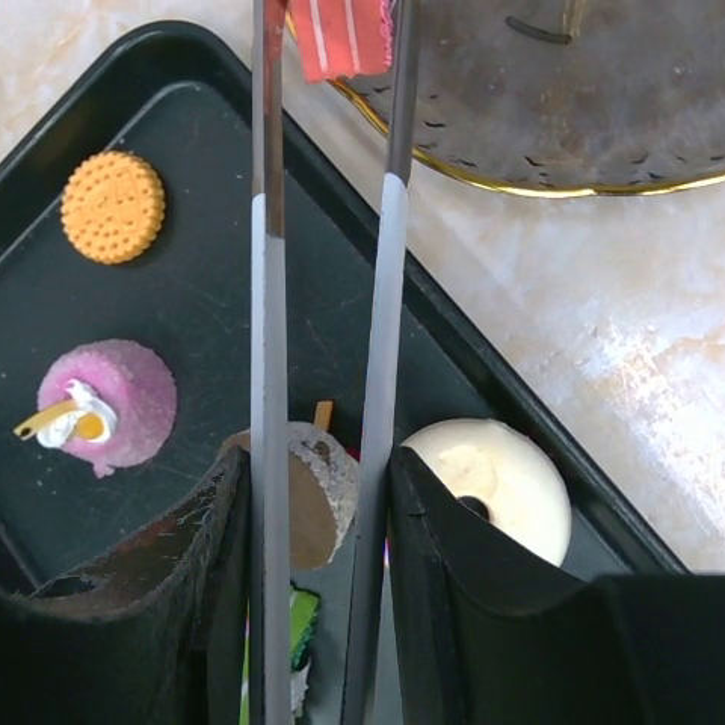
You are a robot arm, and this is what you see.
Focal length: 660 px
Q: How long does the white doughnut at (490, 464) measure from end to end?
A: 5.6 cm
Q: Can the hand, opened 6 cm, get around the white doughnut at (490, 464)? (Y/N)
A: Y
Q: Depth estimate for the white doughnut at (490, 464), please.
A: 22.1 cm
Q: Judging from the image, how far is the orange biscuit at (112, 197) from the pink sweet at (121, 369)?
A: 7.7 cm
